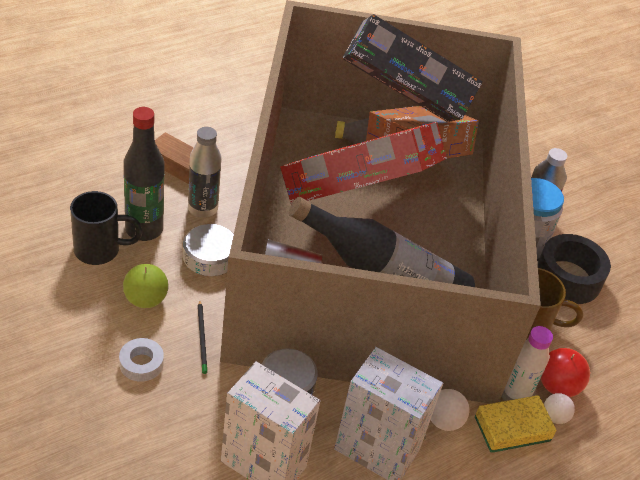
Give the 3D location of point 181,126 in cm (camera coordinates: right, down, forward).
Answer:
(-24.4, -20.0, 176.0)

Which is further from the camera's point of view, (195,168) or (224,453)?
(195,168)

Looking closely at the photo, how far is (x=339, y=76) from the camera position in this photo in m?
1.764

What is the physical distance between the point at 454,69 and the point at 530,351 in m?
0.464

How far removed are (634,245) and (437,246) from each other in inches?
13.62

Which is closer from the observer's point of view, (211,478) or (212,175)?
(211,478)

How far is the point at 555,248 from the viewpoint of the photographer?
1600mm

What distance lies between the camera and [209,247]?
59.86 inches

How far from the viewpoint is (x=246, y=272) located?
4.193 ft

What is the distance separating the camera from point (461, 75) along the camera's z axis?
5.079 ft

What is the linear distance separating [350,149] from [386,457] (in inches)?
17.13

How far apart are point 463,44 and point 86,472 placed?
0.927 metres

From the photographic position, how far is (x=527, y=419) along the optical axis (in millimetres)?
1379

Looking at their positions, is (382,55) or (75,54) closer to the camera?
(382,55)

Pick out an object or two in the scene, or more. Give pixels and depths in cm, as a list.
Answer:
- bottle (144, 178): 146.6 cm
- can (207, 249): 151.7 cm

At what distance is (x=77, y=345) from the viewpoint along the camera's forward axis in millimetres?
1408

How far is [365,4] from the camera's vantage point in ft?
6.896

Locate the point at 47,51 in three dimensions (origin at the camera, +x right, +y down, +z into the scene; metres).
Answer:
(-0.507, -0.351, 1.861)
